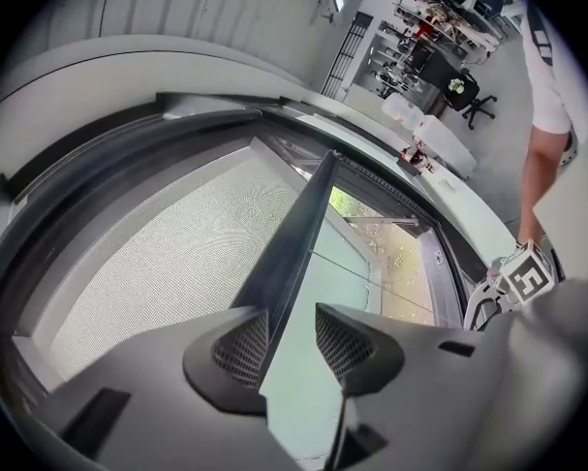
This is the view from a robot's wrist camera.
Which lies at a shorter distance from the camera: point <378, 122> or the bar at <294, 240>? the bar at <294, 240>
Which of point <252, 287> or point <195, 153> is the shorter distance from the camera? point <252, 287>
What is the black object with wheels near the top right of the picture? an office chair
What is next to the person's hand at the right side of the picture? a white block with a black-and-white square pattern
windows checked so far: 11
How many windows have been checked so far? 11 windows have been checked so far.
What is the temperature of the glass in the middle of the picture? can't tell from the photo
